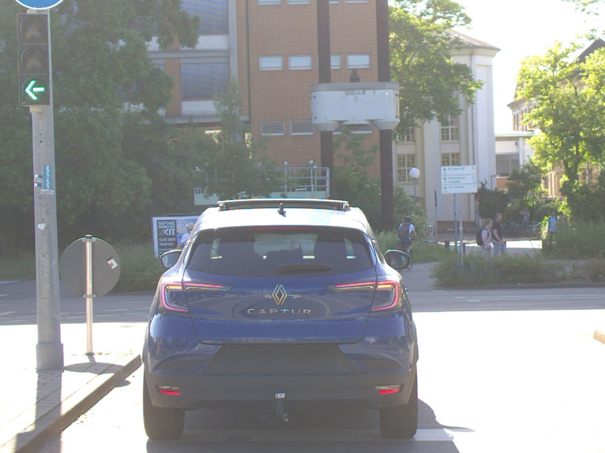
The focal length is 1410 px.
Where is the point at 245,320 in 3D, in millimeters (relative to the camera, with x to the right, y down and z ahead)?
(-344, 563, 8526)

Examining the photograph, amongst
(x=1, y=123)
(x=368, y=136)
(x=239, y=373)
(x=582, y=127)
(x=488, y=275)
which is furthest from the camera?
(x=582, y=127)

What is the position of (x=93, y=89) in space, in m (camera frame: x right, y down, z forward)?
(-7.70, -5.02, 52.16)

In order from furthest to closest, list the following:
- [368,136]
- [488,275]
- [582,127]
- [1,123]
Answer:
[582,127] > [368,136] > [1,123] > [488,275]

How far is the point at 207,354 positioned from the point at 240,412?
0.40 meters

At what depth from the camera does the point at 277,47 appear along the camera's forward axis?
7830cm

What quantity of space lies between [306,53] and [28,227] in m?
26.5

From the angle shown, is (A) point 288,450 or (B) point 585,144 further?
(B) point 585,144

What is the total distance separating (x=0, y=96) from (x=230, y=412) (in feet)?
148

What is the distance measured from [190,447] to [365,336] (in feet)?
4.75

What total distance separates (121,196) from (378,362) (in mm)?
44361

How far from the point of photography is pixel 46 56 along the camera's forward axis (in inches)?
1997

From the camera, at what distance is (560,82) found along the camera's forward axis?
3050 inches

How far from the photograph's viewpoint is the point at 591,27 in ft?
235

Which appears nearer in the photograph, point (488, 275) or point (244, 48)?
point (488, 275)

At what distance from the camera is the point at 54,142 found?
51.2 meters

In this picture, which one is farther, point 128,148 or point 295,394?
point 128,148

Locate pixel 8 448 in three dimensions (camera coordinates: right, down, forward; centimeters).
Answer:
(-175, 131, 845)

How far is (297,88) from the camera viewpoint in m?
78.3

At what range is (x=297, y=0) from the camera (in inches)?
3081

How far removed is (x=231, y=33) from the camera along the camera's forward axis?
7853 cm

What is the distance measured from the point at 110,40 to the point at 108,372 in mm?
42201

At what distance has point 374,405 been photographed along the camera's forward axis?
28.1ft
